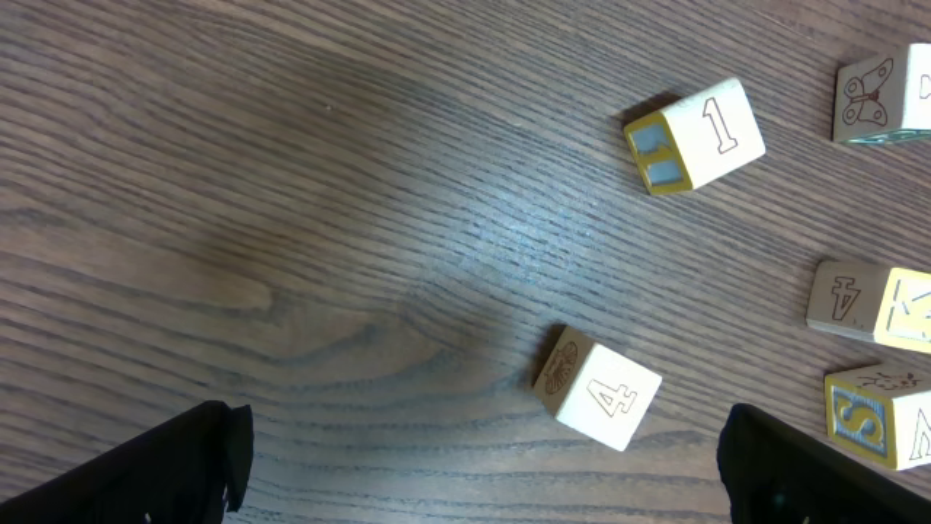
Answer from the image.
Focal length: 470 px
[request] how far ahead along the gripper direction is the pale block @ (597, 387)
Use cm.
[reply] 5.7
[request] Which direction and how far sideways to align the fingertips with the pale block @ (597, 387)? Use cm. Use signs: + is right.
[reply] 4.5
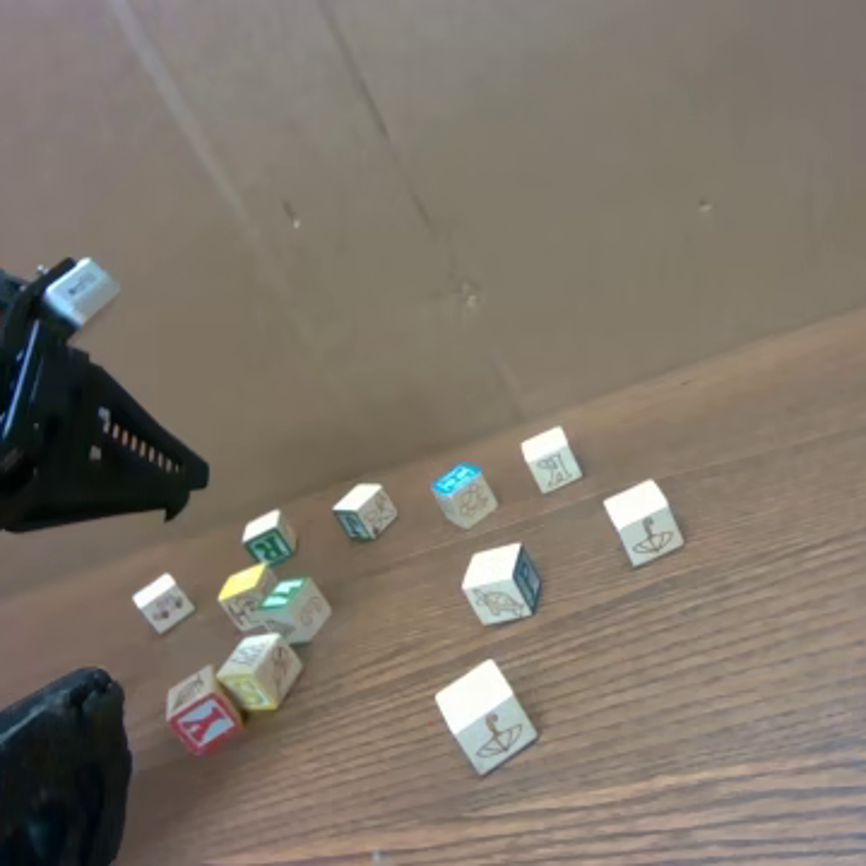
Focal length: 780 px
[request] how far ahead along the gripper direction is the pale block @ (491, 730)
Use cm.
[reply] 17.7
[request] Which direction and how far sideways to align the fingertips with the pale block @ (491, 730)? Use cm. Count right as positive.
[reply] -2.0
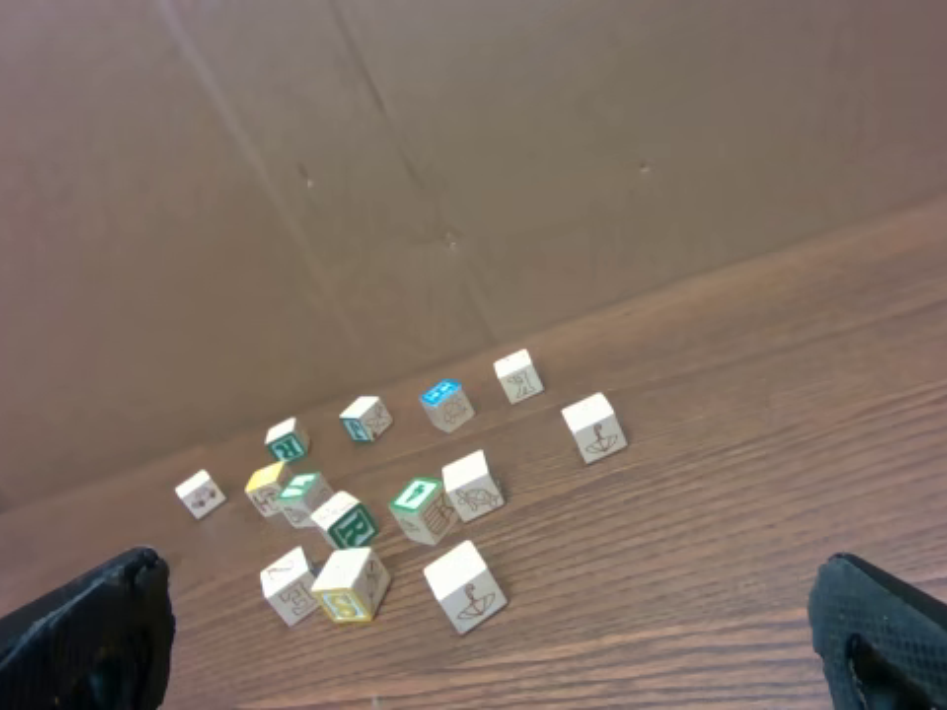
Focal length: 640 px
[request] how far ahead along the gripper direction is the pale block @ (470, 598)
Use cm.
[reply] 17.7
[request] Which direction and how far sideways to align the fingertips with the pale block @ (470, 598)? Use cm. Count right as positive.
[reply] -2.0
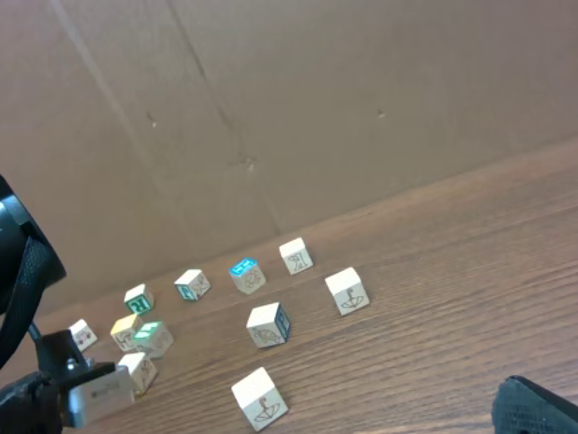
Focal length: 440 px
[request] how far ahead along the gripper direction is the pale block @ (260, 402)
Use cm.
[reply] 17.8
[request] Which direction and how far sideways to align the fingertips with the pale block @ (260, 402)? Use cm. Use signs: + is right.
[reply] -2.2
